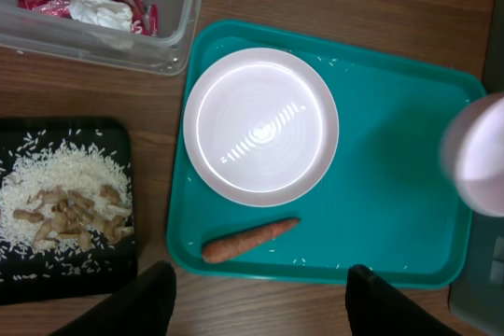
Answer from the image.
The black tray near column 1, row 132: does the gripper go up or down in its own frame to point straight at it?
down
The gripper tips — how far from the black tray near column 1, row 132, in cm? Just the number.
36.6
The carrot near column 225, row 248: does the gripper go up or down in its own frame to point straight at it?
down
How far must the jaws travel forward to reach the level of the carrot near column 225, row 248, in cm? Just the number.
20.8
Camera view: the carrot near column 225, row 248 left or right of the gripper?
left
